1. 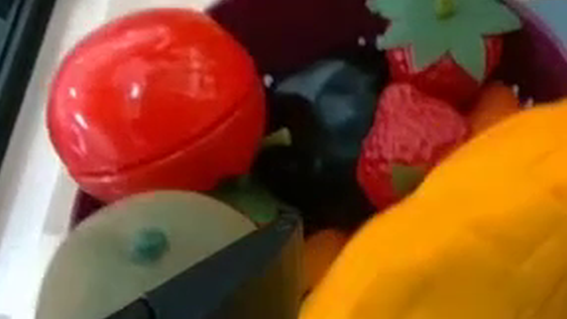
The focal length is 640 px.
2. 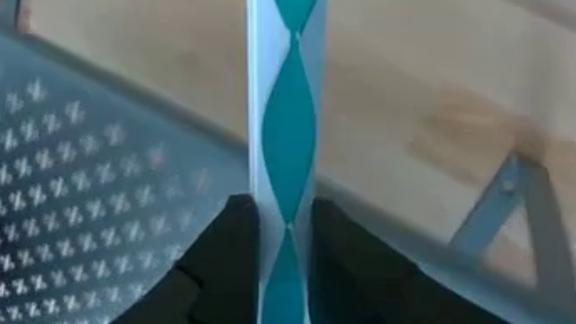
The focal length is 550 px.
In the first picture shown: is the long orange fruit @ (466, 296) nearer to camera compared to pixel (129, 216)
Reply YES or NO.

YES.

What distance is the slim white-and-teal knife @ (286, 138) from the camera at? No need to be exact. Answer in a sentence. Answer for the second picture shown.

I'd estimate 0.10 m.

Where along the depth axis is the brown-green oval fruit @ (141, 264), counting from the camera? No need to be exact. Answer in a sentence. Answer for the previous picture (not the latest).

It's about 0.14 m away.

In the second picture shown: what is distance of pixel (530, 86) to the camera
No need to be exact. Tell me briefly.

Approximately 0.27 m.

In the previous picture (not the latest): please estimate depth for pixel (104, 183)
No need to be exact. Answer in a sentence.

It's roughly 0.18 m from the lens.

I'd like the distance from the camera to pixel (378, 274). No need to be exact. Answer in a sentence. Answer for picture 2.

I'd say 0.08 m.

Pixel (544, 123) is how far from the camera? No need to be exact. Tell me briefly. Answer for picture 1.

0.12 m from the camera.

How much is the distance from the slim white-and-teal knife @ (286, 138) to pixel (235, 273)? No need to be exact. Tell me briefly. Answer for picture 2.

0.03 m

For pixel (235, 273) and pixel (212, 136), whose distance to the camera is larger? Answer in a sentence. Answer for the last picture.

The farther one is pixel (212, 136).

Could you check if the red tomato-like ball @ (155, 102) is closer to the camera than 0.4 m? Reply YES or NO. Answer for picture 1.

YES.

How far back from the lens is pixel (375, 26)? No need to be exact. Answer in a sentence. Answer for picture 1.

It's about 0.21 m away.

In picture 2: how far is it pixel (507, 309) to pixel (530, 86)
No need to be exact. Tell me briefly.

Best guess: 0.14 m.

